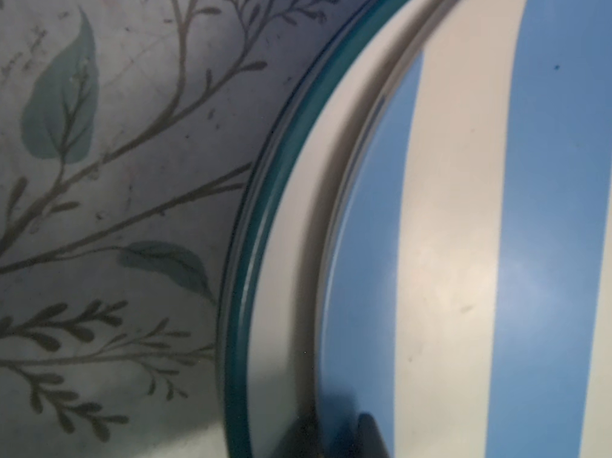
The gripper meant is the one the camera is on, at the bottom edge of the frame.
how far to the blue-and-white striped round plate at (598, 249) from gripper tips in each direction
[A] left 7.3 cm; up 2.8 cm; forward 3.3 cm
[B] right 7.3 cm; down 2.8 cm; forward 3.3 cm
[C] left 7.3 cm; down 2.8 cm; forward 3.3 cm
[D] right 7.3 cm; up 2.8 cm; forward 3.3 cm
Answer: [D] right 7.3 cm; up 2.8 cm; forward 3.3 cm
